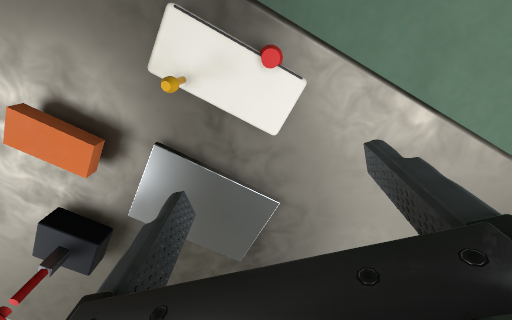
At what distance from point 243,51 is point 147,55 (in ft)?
0.537

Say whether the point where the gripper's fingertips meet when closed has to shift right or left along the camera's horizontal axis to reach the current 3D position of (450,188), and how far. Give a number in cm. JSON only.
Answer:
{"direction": "right", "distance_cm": 5.7}

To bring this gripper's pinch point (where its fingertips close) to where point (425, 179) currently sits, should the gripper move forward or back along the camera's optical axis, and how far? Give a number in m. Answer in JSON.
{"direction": "back", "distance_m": 0.058}

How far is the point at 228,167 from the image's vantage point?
469 mm

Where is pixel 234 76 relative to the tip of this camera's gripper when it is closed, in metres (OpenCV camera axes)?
(-0.042, -0.135, 0.206)

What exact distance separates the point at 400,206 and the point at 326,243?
1.536 ft

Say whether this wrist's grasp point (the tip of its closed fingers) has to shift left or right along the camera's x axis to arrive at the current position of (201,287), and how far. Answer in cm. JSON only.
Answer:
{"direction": "left", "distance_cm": 2.5}

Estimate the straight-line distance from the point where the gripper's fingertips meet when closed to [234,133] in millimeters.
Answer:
299

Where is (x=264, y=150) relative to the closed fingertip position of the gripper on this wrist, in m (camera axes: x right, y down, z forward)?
(0.005, -0.031, 0.300)

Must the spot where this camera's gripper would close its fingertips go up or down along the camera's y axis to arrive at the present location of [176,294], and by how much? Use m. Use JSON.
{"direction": "down", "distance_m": 0.022}

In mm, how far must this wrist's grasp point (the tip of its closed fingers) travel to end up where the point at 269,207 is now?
343

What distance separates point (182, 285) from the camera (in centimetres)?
6.7

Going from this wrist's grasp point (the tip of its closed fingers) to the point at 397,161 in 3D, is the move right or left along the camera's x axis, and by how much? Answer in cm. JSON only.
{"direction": "right", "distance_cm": 5.3}

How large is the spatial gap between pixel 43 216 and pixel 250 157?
1.556 ft

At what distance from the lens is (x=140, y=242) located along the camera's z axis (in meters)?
0.116

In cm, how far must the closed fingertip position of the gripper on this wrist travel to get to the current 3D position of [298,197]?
35.3

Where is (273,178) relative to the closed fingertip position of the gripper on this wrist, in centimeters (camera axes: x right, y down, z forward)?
(2.3, 2.2, 32.3)

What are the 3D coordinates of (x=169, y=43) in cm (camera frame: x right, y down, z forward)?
(-12.0, -16.2, 34.2)

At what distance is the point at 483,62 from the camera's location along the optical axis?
1147 millimetres

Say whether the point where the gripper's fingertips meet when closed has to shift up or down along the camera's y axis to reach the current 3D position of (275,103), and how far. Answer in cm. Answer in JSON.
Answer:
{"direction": "up", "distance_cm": 9.9}
